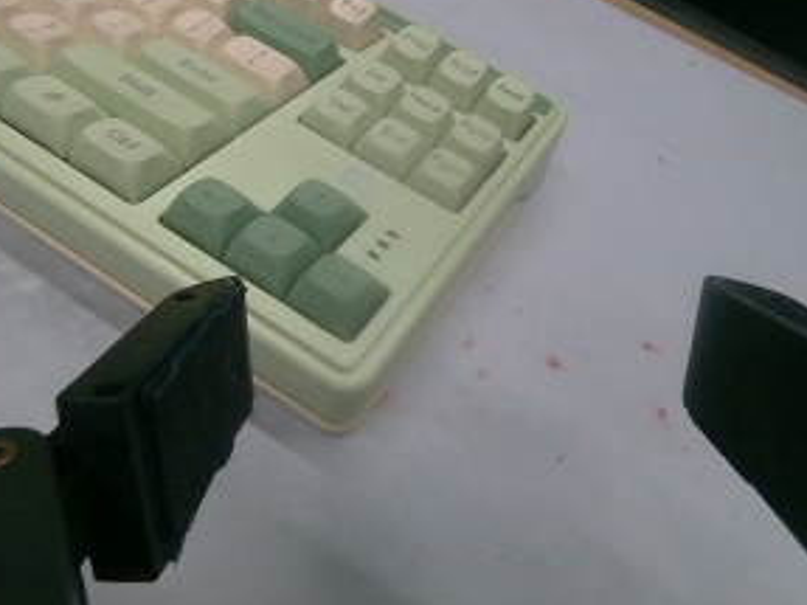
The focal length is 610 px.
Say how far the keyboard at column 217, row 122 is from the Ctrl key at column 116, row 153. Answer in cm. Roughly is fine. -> 3 centimeters
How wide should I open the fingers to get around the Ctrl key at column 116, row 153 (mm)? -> 22 millimeters
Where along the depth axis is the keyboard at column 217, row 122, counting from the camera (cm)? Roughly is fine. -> 17 centimeters
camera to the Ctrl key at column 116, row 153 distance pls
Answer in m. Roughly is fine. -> 0.15 meters
